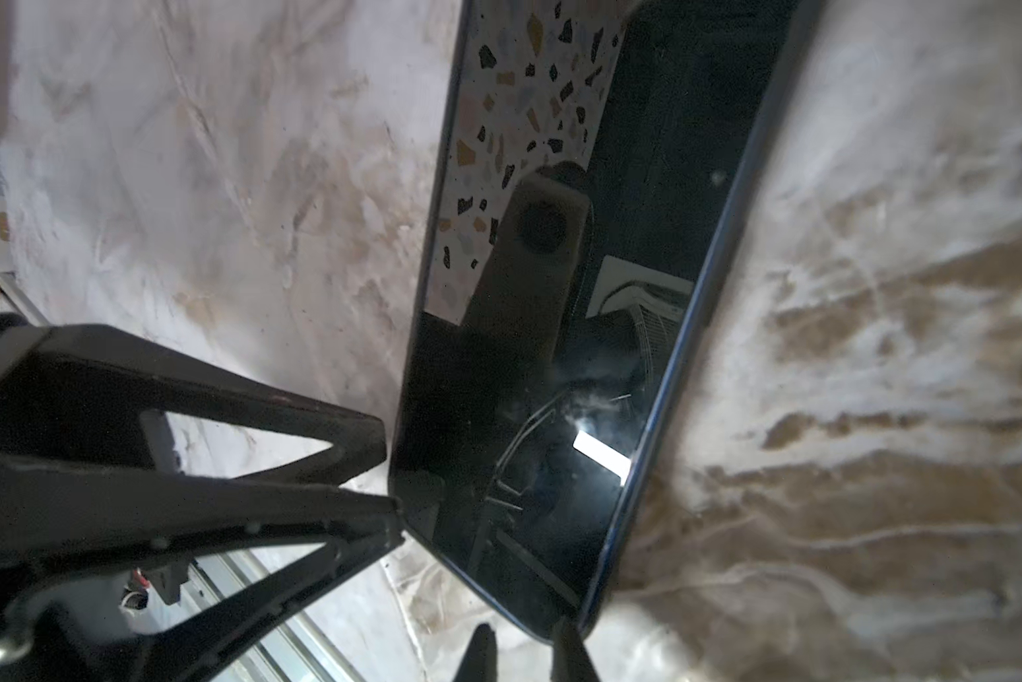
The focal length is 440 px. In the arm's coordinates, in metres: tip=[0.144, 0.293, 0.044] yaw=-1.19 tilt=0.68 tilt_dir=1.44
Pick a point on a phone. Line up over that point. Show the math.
Phone: at (611, 122)
Going straight down, the gripper lands at: (573, 592)
Error right in the picture ≈ 0.007 m
Error up in the picture ≈ 0.102 m
Picture right, in the arm's axes = (cos(yaw), sin(yaw)) = (cos(-1.19), sin(-1.19)) = (0.372, -0.928)
Picture up, in the arm's axes = (-sin(yaw), cos(yaw)) = (0.928, 0.372)
Move = error right × picture right + error up × picture up = 0.007 × (0.372, -0.928) + 0.102 × (0.928, 0.372) = (0.097, 0.031) m
New position = tip + move = (0.144, 0.293) + (0.097, 0.031) = (0.241, 0.324) m
Distance to move = √(0.097² + 0.031²) = 0.102 m
Lined up already (within 0.02 m)? 0.102 ≥ 0.02, so no
